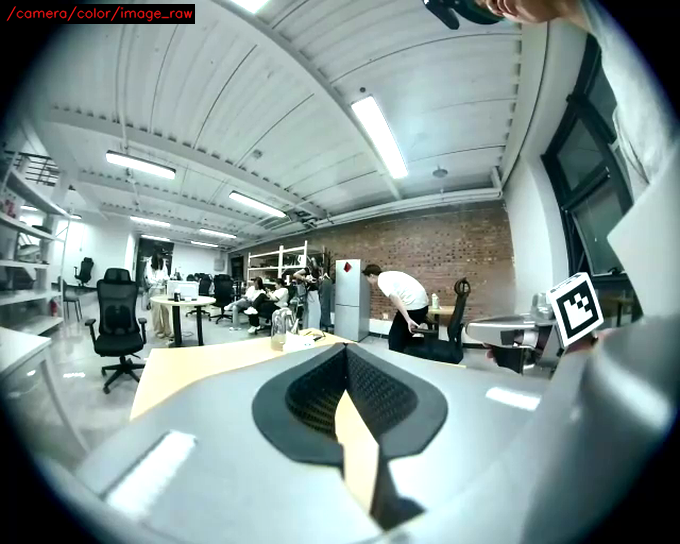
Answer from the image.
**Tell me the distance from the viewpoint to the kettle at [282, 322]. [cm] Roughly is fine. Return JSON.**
{"value_cm": 77}

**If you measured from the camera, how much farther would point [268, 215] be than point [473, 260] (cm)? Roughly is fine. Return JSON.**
{"value_cm": 160}

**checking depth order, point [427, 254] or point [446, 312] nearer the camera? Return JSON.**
{"value": "point [446, 312]"}

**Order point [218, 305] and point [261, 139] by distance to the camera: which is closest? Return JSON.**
{"value": "point [261, 139]"}

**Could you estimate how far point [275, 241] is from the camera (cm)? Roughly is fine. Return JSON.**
{"value_cm": 499}

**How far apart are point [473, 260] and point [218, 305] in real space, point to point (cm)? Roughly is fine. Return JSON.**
{"value_cm": 514}

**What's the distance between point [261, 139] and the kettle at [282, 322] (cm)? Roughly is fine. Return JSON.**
{"value_cm": 218}

